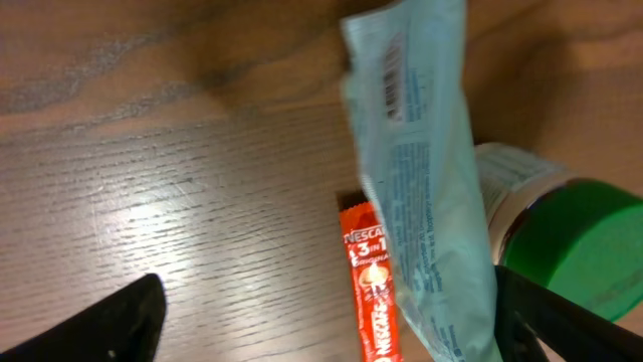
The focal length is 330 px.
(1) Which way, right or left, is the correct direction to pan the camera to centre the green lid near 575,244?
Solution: Right
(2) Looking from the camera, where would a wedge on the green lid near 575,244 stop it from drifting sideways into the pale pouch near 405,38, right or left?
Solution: Left
